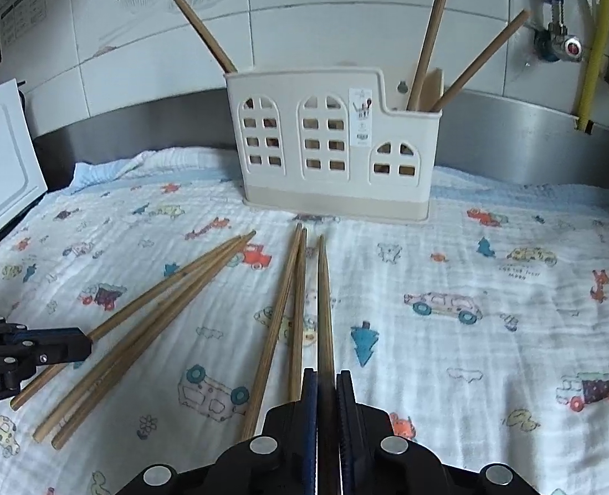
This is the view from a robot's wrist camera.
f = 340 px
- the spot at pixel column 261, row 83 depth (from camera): 27.7 centimeters
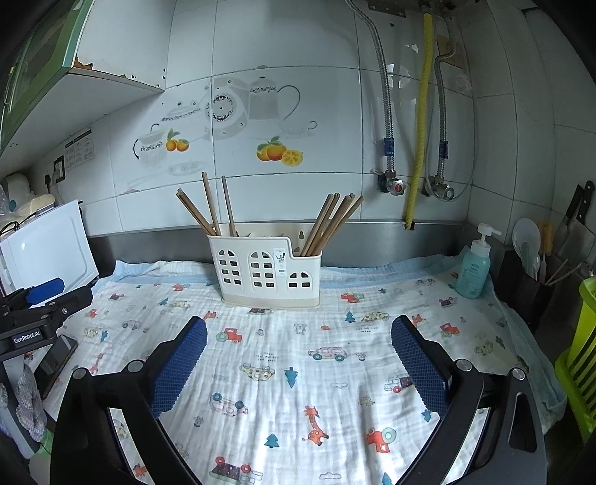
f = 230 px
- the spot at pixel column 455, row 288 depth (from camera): 42.7 centimeters
